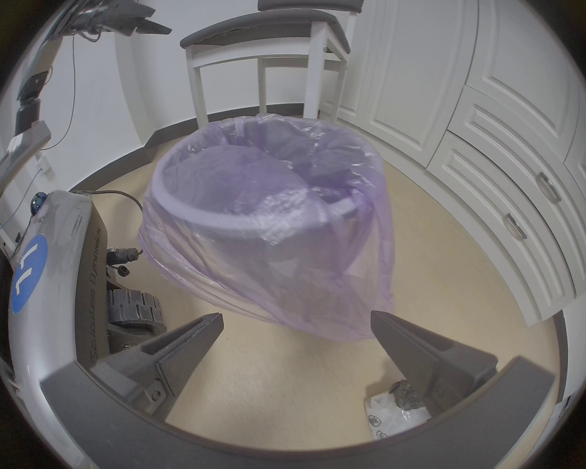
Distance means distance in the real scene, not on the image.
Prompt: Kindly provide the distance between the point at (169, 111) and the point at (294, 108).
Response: Straight-line distance, the point at (169, 111) to the point at (294, 108): 0.862 metres.

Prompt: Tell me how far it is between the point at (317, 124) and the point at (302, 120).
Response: Measured in 3D, the distance from the point at (317, 124) to the point at (302, 120) is 0.024 metres.

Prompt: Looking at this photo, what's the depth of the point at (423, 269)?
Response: The range from the camera to the point at (423, 269) is 0.335 metres.

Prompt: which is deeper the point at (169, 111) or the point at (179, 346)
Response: Between the point at (179, 346) and the point at (169, 111), the one that lies farther from the camera is the point at (169, 111).

